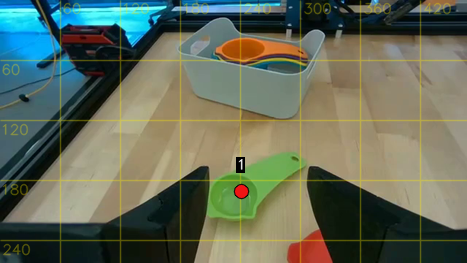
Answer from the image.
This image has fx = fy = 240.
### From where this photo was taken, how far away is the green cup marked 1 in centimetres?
25.8 centimetres

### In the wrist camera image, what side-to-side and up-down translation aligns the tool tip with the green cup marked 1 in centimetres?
left 0.5 centimetres, down 9.2 centimetres

